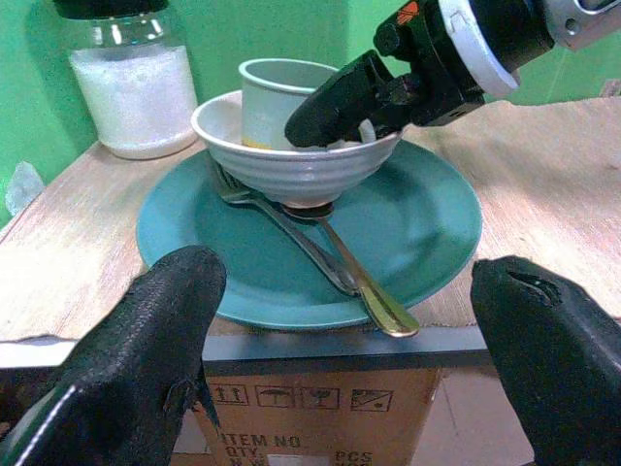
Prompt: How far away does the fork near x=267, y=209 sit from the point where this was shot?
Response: 0.281 m

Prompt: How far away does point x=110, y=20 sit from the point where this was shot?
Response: 0.321 m

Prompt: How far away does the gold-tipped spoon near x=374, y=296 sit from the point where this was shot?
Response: 0.204 m

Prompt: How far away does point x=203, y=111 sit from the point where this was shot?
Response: 0.271 m

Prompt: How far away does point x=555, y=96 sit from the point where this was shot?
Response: 0.467 m

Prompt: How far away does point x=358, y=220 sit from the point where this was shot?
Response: 0.283 m

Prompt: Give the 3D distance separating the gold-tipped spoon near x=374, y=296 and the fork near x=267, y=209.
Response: 0.112 m

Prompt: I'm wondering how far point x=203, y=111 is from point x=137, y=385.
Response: 0.242 m

